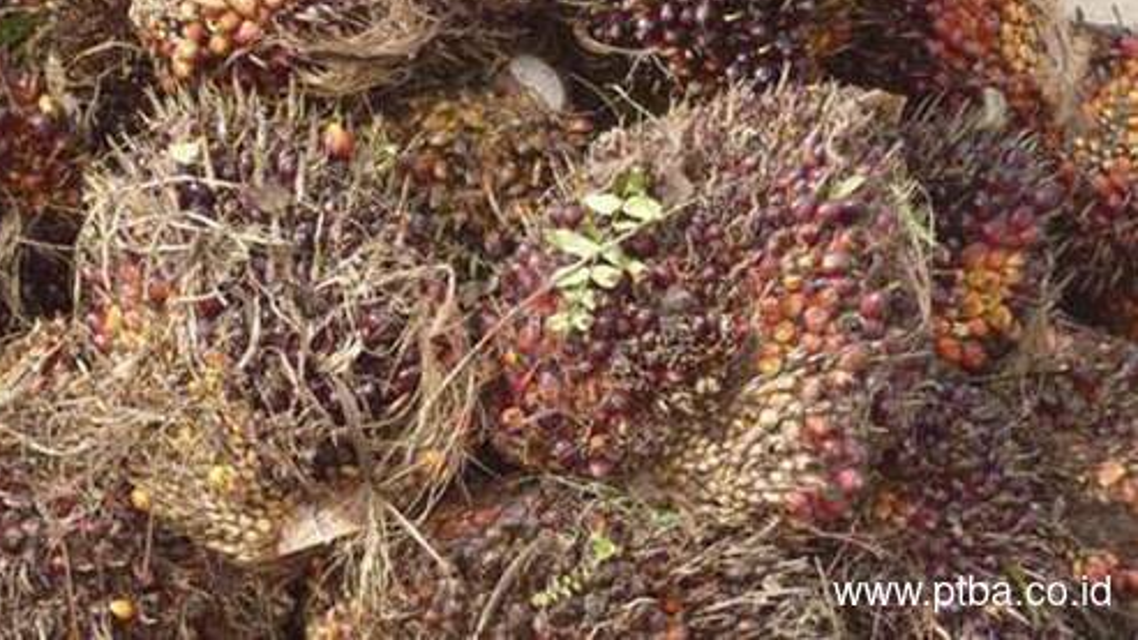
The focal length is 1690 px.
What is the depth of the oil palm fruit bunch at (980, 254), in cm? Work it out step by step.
Endpoints: (938, 106), (979, 371)
Actual size ~ 30.3 cm
Size in pixels = sqrt((979 - 938)**2 + (371 - 106)**2) = 268 px
Depth = focal length * actual size / size in pixels = 1690 * 30.3 / 268 = 191.1 cm
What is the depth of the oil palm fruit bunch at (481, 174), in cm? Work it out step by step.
Endpoints: (396, 129), (593, 129)
Actual size ~ 22.4 cm
Size in pixels = 593 - 396 = 197 px
Depth = focal length * actual size / size in pixels = 1690 * 22.4 / 197 = 192.2 cm
